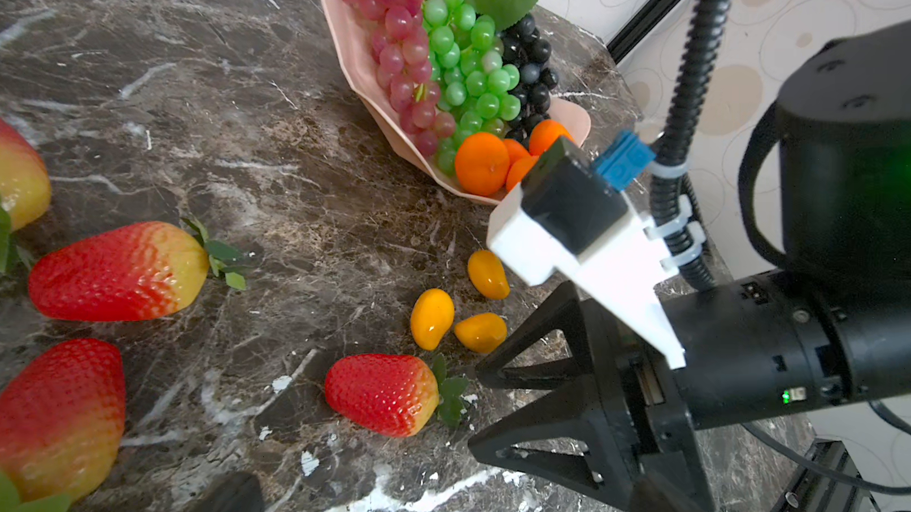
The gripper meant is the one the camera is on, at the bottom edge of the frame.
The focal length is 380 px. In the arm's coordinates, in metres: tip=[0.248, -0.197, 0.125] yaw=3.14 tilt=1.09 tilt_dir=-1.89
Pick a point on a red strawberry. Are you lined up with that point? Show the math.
Red strawberry: at (48, 433)
Going straight down, the gripper lands at: (314, 510)
Error right in the image ≈ -0.098 m
Error up in the image ≈ 0.020 m
Image right, in the arm's axes = (cos(yaw), sin(yaw)) = (cos(3.14), sin(3.14)) = (-1.000, 0.002)
Image up, in the arm's axes = (-sin(yaw), cos(yaw)) = (-0.002, -1.000)
Move = error right × image right + error up × image up = -0.098 × (-1.000, 0.002) + 0.020 × (-0.002, -1.000) = (0.098, -0.020) m
Target = tip + move = (0.248, -0.197) + (0.098, -0.020) = (0.346, -0.217) m
Length of the move = √(0.098² + (-0.020)²) = 0.100 m
Lined up (within 0.02 m)? 0.100 ≥ 0.02, so no
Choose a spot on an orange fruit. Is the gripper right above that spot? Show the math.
Orange fruit: at (481, 162)
Going straight down, the gripper lands at: (314, 510)
Error right in the image ≈ 0.074 m
Error up in the image ≈ 0.207 m
Image right, in the arm's axes = (cos(yaw), sin(yaw)) = (cos(3.14), sin(3.14)) = (-1.000, 0.002)
Image up, in the arm's axes = (-sin(yaw), cos(yaw)) = (-0.002, -1.000)
Move = error right × image right + error up × image up = 0.074 × (-1.000, 0.002) + 0.207 × (-0.002, -1.000) = (-0.074, -0.207) m
Target = tip + move = (0.248, -0.197) + (-0.074, -0.207) = (0.174, -0.404) m
Length of the move = √((-0.074)² + (-0.207)²) = 0.220 m
Lined up (within 0.02 m)? 0.220 ≥ 0.02, so no
